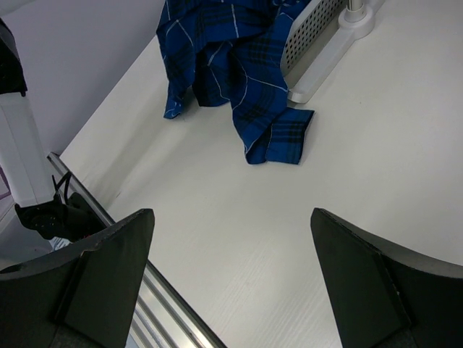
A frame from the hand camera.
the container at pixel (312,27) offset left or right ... Right by 13.4 cm.
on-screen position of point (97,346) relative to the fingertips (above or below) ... Below.
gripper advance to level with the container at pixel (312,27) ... 41.1 cm.
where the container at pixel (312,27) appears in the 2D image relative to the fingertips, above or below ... Above.
